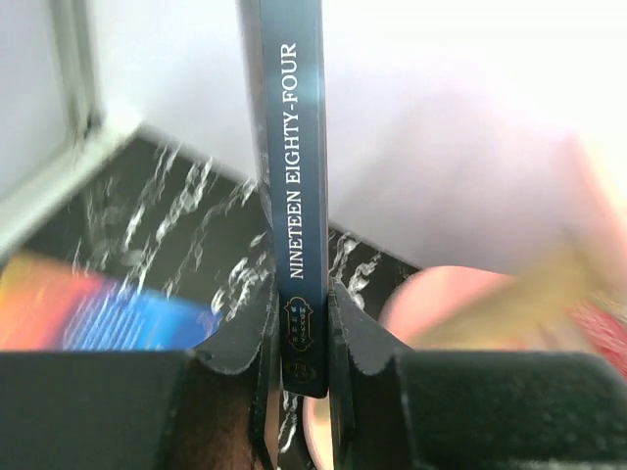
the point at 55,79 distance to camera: 45.6 centimeters
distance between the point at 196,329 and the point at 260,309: 30.4 centimeters
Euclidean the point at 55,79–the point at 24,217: 17.4 centimeters
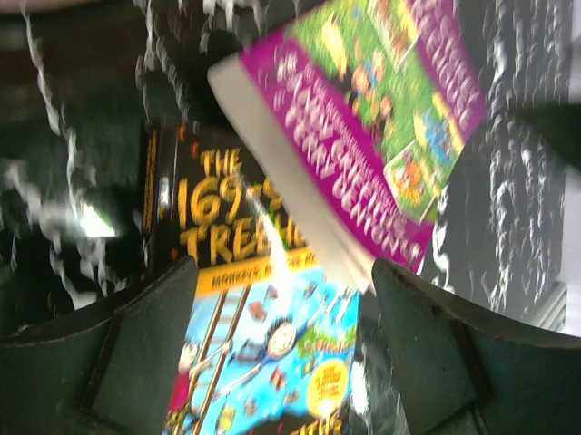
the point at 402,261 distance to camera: 18.1 centimeters
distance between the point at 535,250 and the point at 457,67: 37.2 centimeters
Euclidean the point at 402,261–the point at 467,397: 11.1 centimeters
